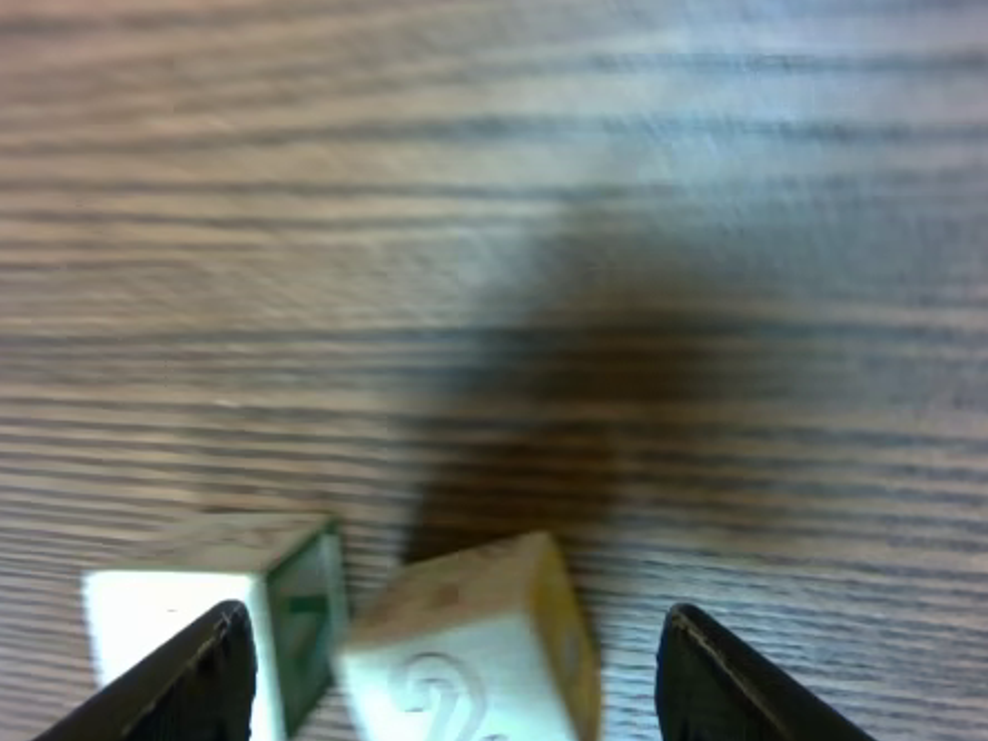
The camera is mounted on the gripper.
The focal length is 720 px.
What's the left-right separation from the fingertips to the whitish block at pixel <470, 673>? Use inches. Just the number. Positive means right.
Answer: +0.1
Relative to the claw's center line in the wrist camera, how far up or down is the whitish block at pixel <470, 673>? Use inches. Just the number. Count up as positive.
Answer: -0.2
